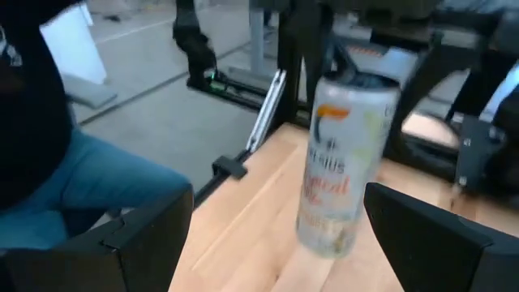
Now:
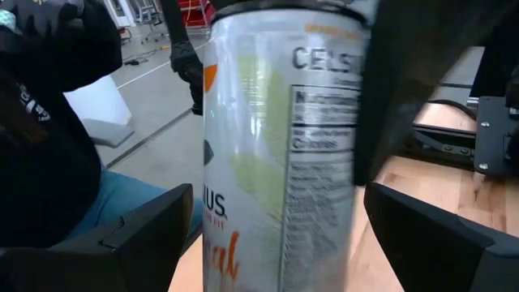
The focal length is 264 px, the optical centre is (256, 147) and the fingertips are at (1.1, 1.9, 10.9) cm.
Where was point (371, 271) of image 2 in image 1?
[355, 265]
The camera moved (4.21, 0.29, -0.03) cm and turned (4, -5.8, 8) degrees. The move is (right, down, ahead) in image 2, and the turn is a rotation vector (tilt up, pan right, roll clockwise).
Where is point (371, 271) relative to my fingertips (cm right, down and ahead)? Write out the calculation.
Same point in image 1: (355, 265)
Lens distortion: small
With the camera's turn undone = (355, 265) rotated by (-4, 5.8, -8) degrees = (409, 276)
Parallax in x = 409 - 371 = 38 px
Pixels from centre = 409 - 256 = 153 px
Depth = (focal length * move right - pixels from centre * move ahead) / parallax = (264 * 4.21 - 153 * (-0.03)) / 38 = (1111.44 - (-4.59)) / 38 = 1116.03 / 38 = 29.4 cm
Right of the camera ≈ 12.9 cm
Down from the camera ≈ 14.0 cm
From the fingertips = (right, down, depth) - fingertips = (12.9, 14.0, 29.4) - (1.1, 1.9, 10.9) = (11.8, 12.1, 18.5) cm
If I closed now, would that point be between the fingertips? no
